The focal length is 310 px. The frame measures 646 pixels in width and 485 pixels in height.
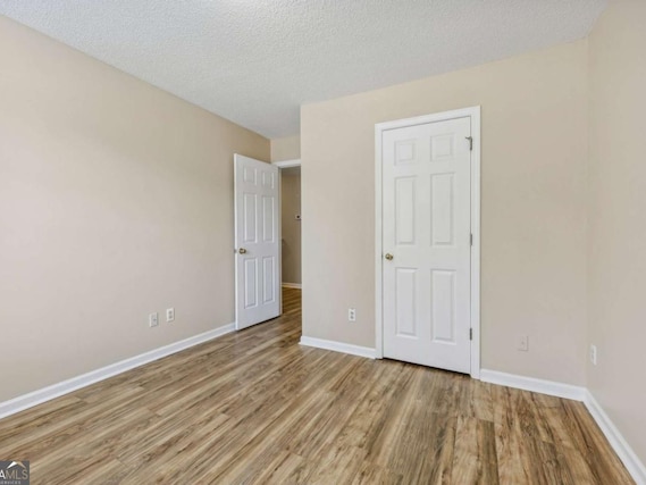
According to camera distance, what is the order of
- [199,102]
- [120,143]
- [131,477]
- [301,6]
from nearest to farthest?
[131,477] → [301,6] → [120,143] → [199,102]

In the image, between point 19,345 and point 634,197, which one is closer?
point 634,197

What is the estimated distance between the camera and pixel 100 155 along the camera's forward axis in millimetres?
2382

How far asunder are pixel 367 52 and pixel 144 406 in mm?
2911

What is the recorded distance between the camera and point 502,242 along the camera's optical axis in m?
2.32

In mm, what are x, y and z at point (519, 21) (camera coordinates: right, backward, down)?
(1226, -1920, -1382)

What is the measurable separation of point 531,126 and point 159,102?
3124 mm

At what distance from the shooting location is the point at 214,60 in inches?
92.7

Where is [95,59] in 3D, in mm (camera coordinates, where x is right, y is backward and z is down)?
(-1749, -2337, -1407)

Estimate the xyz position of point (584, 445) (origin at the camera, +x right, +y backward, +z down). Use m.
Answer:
(1.38, -1.63, 1.08)

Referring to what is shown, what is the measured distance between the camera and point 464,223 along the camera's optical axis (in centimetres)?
244

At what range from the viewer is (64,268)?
7.15 feet

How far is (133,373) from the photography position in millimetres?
2513

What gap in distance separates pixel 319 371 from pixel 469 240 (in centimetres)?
162

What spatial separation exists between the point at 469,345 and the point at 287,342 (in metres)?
1.73

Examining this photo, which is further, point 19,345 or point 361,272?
point 361,272

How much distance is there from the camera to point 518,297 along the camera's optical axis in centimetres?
228

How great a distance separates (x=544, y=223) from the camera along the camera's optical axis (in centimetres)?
219

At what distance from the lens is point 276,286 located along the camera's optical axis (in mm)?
4154

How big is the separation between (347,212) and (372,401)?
1.62 metres

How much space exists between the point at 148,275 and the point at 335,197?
6.16 feet

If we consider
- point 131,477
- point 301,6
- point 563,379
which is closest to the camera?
point 131,477

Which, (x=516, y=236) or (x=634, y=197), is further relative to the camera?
(x=516, y=236)
